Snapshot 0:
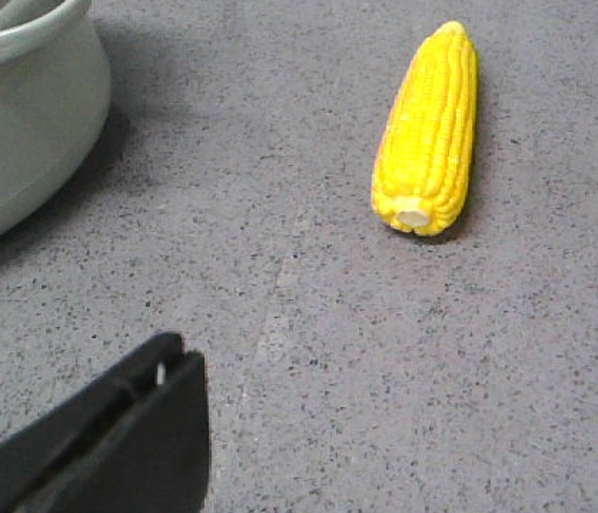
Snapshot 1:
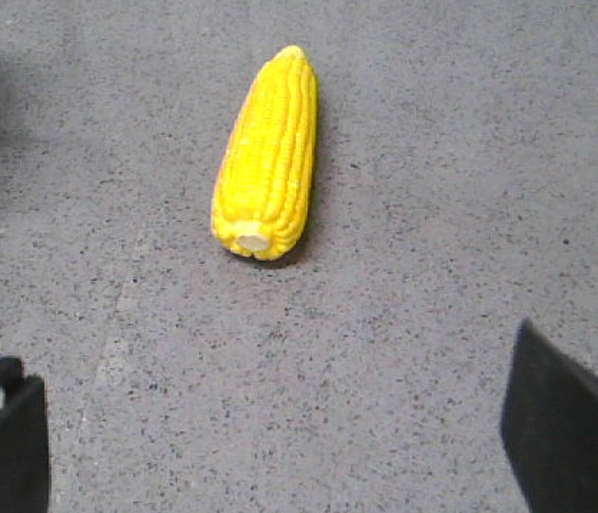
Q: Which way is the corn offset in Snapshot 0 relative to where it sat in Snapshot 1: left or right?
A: right
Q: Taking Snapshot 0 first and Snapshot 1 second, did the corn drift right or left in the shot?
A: left
